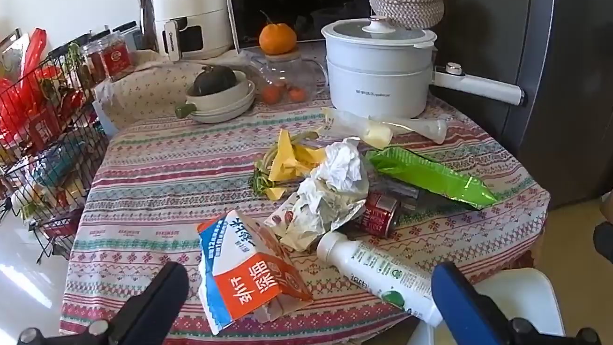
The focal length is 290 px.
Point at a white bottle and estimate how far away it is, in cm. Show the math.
Pixel: (381, 273)
Opposite edges: (373, 294), (393, 256)
Size in the image = √((393 − 373)² + (294 − 256)²) = 43 px
Real size ≈ 4.3 cm
Distance = focal length × real size / size in the image = 290 × 4.3 / 43 = 29.0 cm
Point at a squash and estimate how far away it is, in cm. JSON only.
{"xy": [213, 80], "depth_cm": 58.4}
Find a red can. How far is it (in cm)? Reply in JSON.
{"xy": [380, 214], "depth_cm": 33.2}
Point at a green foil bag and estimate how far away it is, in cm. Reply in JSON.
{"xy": [434, 174], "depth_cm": 32.3}
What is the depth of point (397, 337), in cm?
52.6
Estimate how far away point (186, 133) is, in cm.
59.5
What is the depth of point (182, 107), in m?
0.551
